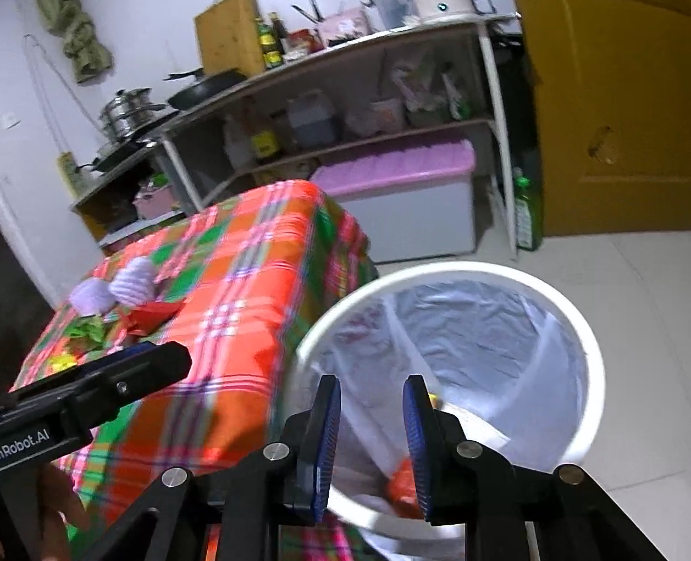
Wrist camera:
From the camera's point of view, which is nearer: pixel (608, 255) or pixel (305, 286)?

pixel (305, 286)

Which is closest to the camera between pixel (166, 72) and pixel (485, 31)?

pixel (485, 31)

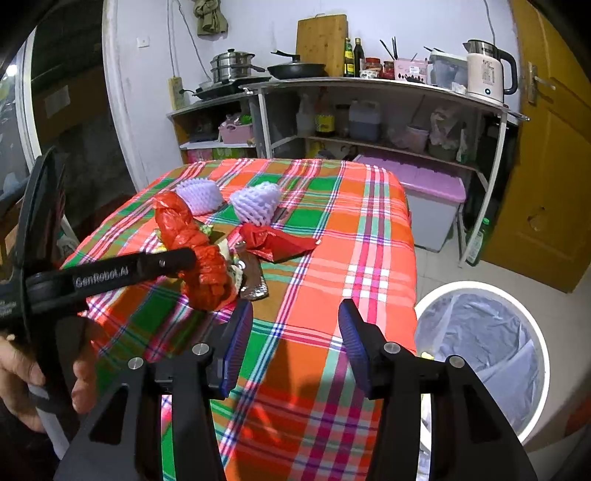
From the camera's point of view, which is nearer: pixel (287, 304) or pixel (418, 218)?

pixel (287, 304)

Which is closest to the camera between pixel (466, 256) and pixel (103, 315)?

pixel (103, 315)

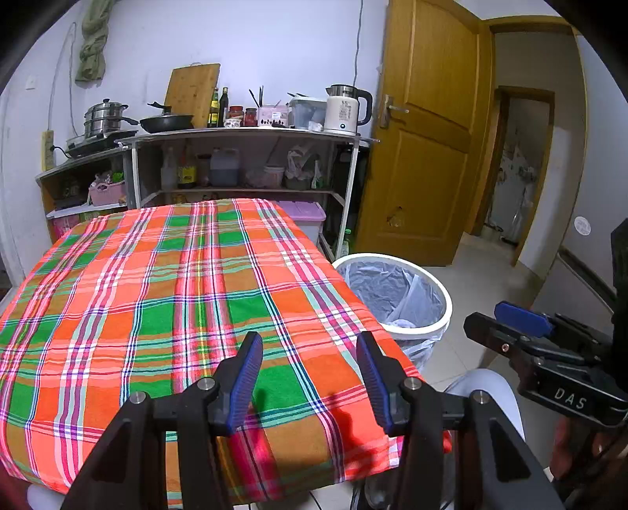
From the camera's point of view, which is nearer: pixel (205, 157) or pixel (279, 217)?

pixel (279, 217)

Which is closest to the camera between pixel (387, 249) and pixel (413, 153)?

pixel (413, 153)

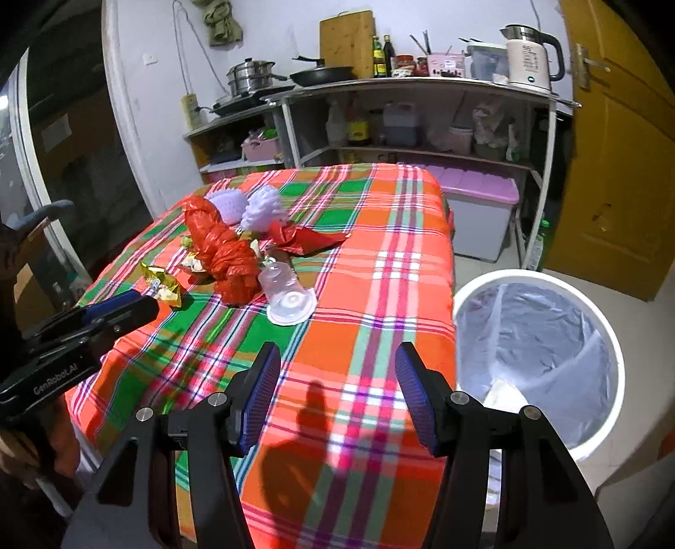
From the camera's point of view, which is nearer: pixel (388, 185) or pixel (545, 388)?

pixel (545, 388)

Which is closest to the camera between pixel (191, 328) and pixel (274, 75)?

pixel (191, 328)

